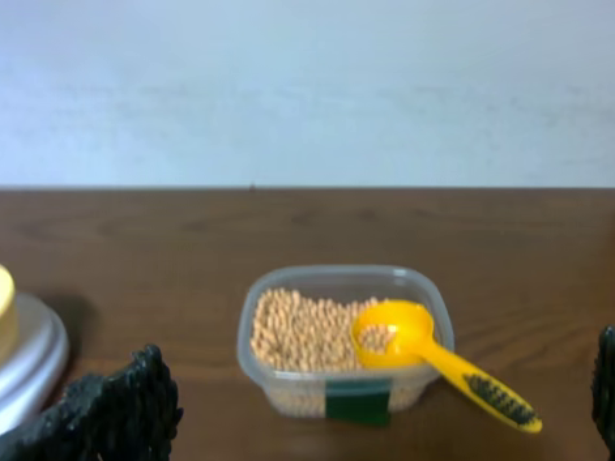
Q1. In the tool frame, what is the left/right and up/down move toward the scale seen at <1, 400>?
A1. Left by 25.8 centimetres, then down by 15.7 centimetres.

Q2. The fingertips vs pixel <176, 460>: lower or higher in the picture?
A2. Higher.

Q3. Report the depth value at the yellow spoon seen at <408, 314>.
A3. About 34.8 centimetres.

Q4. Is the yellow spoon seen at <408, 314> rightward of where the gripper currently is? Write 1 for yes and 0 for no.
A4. 1

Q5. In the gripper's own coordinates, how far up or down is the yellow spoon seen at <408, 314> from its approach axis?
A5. Down by 13.4 centimetres.

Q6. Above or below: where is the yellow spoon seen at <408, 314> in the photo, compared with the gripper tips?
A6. Above.

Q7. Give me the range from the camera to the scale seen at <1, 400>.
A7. About 29.3 centimetres.

